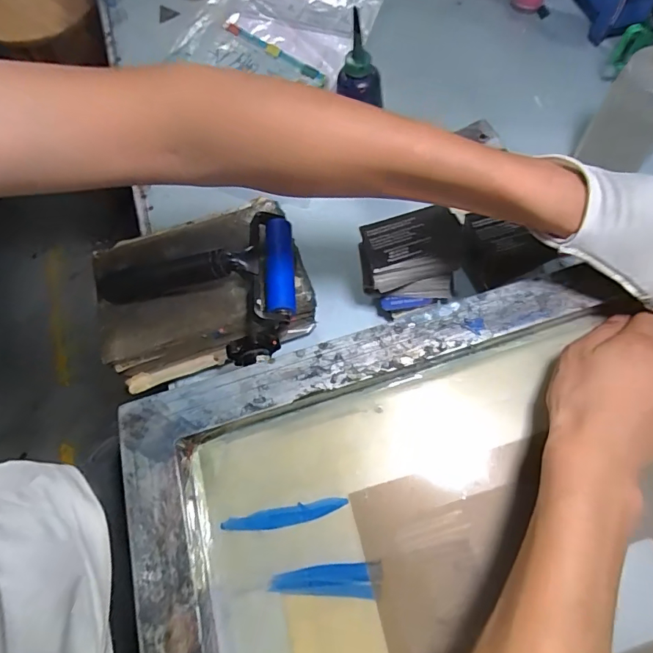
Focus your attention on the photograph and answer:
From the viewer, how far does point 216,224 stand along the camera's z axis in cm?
48.6

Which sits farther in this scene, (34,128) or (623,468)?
(623,468)

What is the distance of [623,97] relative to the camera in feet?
1.40

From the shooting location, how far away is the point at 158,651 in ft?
0.93

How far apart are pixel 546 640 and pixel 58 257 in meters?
1.67

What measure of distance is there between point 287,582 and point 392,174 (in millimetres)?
283

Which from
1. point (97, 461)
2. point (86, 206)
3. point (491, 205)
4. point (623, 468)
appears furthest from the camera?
point (86, 206)

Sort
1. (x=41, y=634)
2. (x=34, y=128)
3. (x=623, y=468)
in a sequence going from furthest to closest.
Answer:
(x=41, y=634), (x=623, y=468), (x=34, y=128)

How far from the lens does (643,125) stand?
1.411 ft

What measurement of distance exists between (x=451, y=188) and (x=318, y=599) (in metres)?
0.29

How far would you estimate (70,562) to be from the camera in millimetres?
401

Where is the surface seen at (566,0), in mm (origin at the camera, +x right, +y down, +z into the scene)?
(379, -513, 654)

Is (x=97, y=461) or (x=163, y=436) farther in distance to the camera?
(x=97, y=461)

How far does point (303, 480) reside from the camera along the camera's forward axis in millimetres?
337

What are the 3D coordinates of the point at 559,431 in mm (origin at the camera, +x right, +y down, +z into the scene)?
(149, 66, 280)

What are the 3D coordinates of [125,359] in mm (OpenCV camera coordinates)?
(-189, 30, 439)

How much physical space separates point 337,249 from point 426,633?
0.39 metres

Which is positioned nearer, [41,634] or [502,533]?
[502,533]

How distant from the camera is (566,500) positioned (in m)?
0.25

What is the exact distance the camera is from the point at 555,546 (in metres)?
0.23

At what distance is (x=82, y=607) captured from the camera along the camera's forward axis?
1.279 ft

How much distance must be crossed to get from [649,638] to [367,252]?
34.1cm

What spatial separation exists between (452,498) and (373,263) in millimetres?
206
